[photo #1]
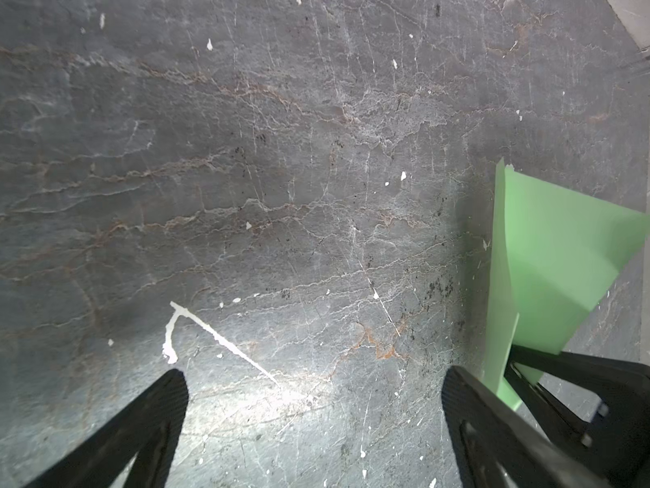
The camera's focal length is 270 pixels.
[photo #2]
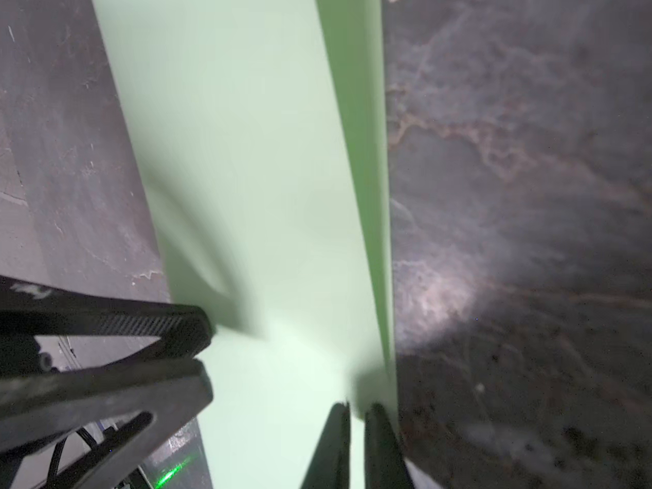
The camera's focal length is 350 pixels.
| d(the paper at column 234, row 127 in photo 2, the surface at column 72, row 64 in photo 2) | 14.9 centimetres |
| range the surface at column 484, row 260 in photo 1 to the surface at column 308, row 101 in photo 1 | 19.6 centimetres |
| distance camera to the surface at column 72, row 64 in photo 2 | 18.6 centimetres |
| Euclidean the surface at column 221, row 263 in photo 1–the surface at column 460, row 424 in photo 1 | 10.8 centimetres |
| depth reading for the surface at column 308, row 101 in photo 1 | 14.7 centimetres |
